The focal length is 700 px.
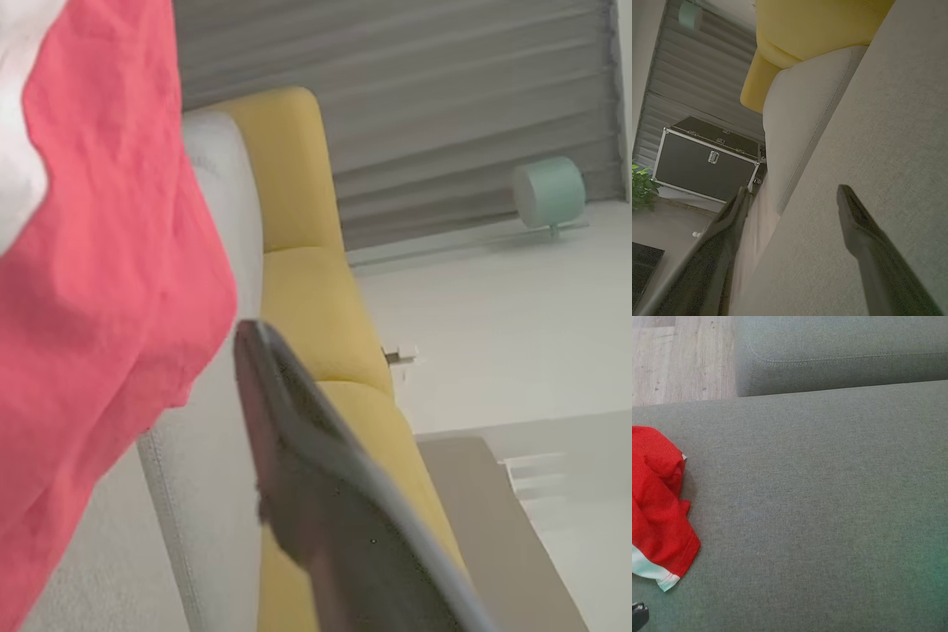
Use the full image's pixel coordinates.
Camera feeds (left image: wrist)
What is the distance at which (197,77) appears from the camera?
3.448 m

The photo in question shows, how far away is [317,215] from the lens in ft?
9.538

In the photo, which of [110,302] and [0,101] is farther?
[110,302]

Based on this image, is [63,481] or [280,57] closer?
[63,481]

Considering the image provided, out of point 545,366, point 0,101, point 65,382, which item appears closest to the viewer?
point 0,101

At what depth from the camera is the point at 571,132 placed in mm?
3818

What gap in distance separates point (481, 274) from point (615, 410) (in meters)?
1.229

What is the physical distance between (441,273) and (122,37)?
3241mm

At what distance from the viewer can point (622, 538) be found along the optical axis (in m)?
2.106

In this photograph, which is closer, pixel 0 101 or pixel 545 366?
pixel 0 101

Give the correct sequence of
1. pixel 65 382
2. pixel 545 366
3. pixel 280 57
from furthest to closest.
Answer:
pixel 280 57 > pixel 545 366 > pixel 65 382

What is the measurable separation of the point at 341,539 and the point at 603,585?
2.081 m

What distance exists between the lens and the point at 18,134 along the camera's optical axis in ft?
0.450

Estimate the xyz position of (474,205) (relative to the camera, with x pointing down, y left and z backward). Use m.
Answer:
(-0.559, -0.760, -3.899)

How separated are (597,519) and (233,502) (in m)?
1.585

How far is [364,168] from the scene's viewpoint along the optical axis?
3762 mm

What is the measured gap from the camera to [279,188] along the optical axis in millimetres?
2864

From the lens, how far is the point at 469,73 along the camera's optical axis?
3.650 metres

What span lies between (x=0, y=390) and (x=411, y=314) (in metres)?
2.870

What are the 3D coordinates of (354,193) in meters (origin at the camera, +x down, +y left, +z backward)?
(-0.632, -0.182, -3.797)

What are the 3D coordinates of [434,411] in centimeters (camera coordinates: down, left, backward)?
(27.8, -32.5, -225.1)

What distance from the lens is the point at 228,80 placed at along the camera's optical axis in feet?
11.530

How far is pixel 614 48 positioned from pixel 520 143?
549mm
